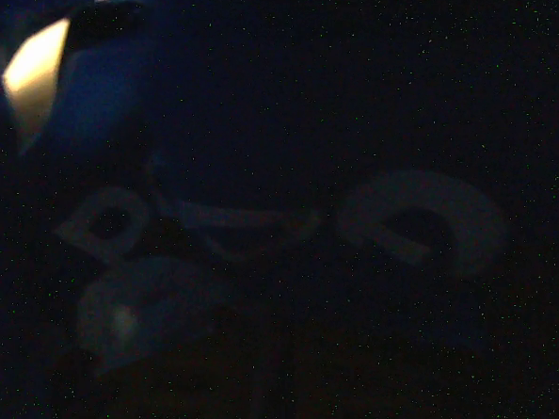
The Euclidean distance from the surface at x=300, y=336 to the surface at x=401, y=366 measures 2 cm.
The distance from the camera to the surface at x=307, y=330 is 8 cm.
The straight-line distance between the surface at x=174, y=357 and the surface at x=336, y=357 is 3 cm.
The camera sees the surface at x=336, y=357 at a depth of 7 cm.
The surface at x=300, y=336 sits 8 cm from the camera.
